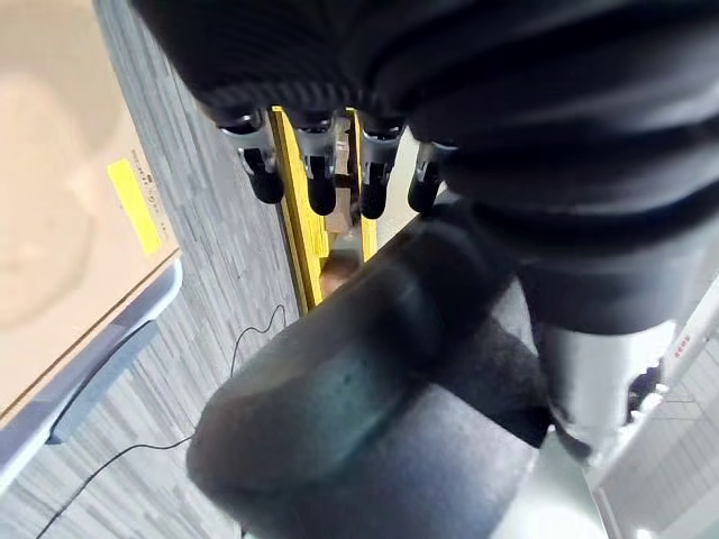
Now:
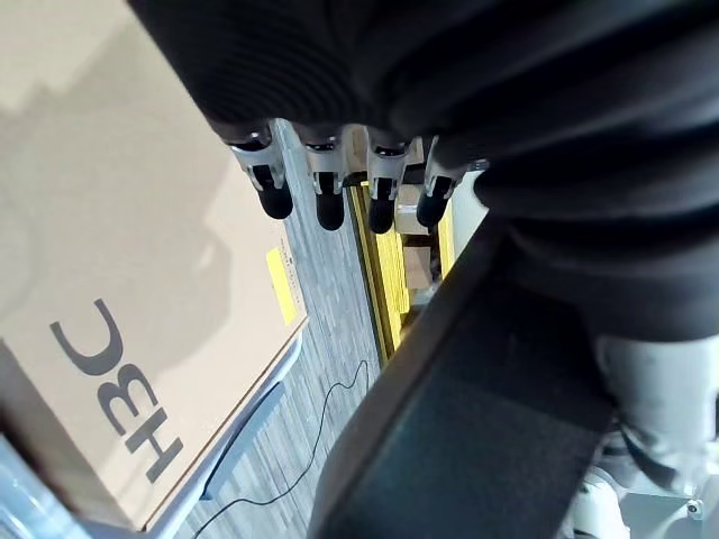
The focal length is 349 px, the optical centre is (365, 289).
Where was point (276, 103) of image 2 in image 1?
on the gripper
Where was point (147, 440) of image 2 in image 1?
out of view
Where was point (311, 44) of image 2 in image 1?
on the gripper
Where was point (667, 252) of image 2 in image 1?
on the gripper
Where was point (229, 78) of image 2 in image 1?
on the gripper
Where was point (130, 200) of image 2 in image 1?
out of view
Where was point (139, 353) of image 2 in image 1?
out of view
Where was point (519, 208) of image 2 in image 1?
on the gripper
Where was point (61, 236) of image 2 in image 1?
out of view
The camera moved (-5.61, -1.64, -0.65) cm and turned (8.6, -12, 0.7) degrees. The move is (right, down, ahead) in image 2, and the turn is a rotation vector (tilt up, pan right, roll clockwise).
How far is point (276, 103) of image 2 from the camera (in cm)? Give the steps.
Same point in image 1: it moves with the camera, so can't triangulate
Estimated depth ≈ 8.4 cm
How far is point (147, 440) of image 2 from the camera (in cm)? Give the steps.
Same point in image 1: out of view, so can't triangulate
Estimated depth ≈ 27.0 cm
